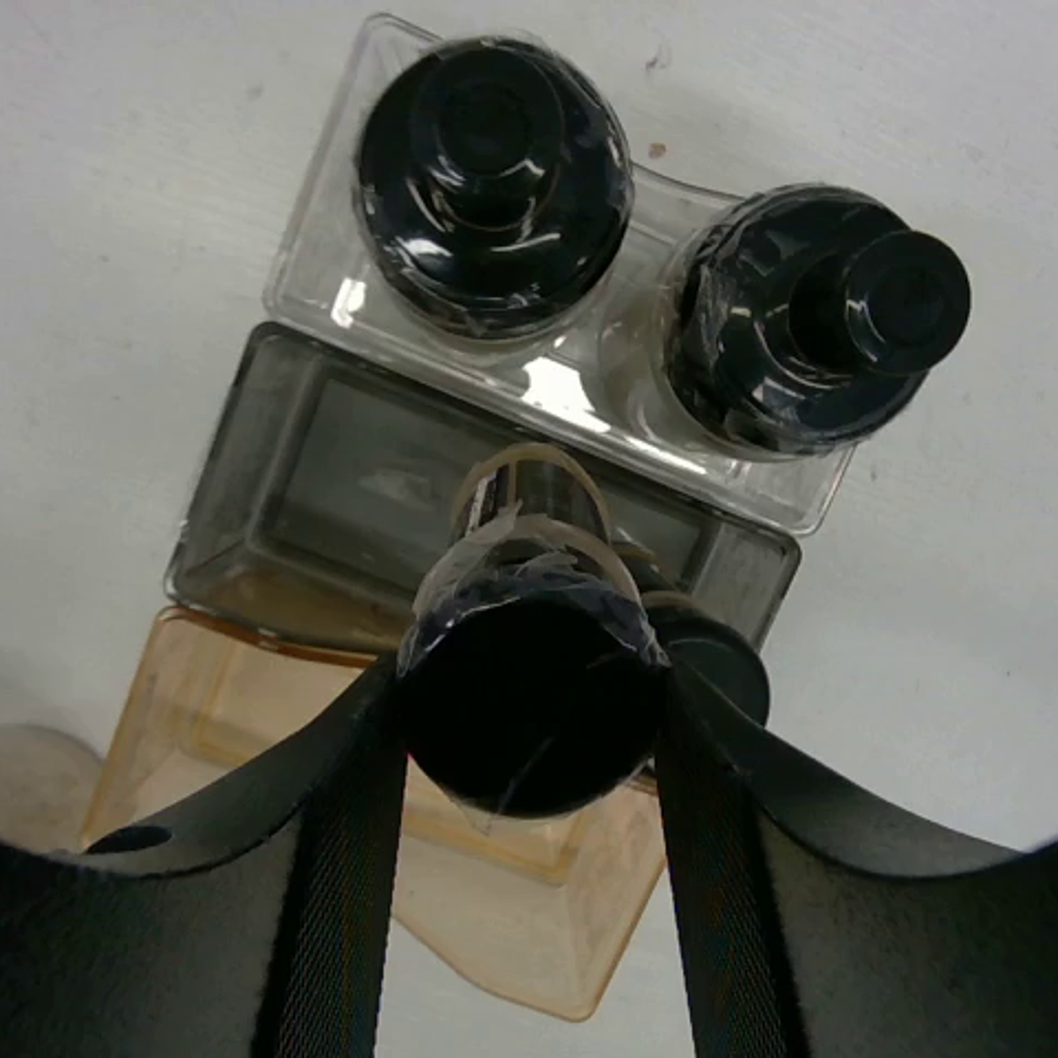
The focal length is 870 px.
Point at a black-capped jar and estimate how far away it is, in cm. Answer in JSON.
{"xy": [492, 192], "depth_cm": 14.6}
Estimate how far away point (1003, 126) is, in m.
0.28
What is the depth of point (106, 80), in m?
0.27
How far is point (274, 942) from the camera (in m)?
0.07
